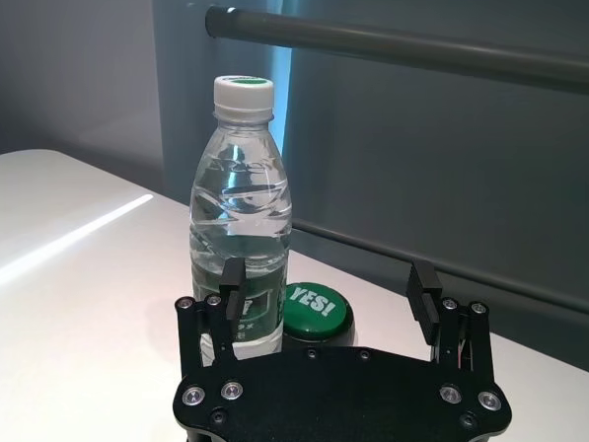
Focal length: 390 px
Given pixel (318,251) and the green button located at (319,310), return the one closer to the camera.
the green button located at (319,310)
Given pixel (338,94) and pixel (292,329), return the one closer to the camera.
pixel (292,329)
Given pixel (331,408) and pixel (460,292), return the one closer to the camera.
pixel (331,408)
